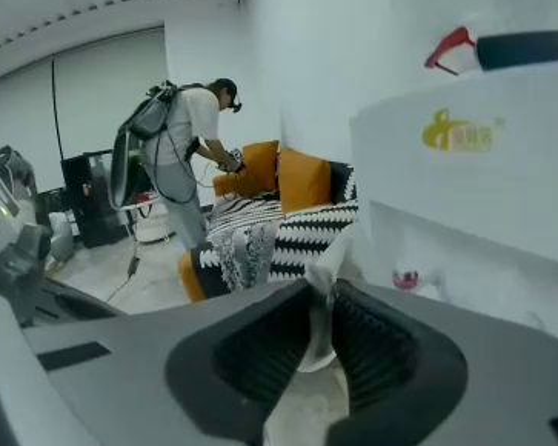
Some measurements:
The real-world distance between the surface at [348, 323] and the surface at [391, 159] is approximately 15 centimetres.
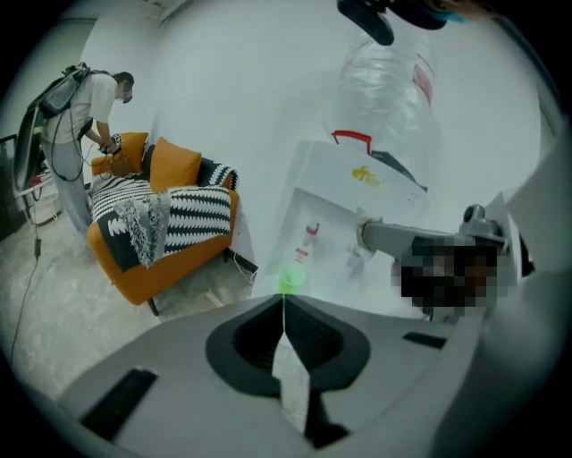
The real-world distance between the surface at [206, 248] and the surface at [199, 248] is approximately 5 centimetres.
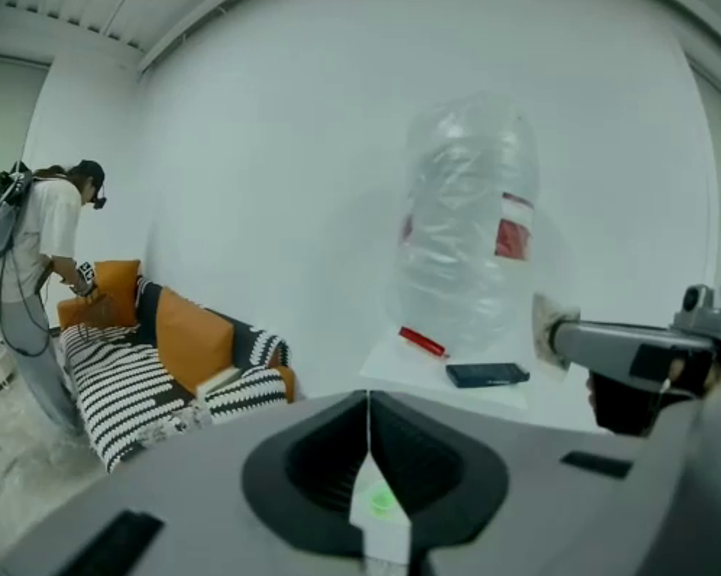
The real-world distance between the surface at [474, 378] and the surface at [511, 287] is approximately 17 centimetres.
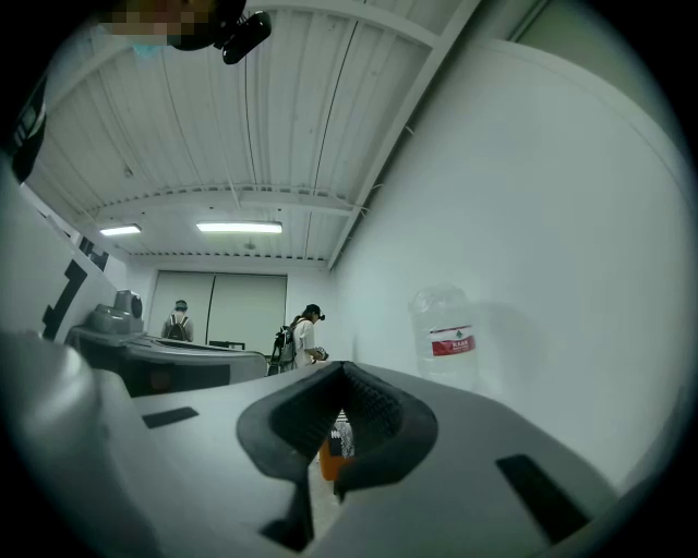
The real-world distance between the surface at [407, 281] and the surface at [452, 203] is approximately 64 centimetres.
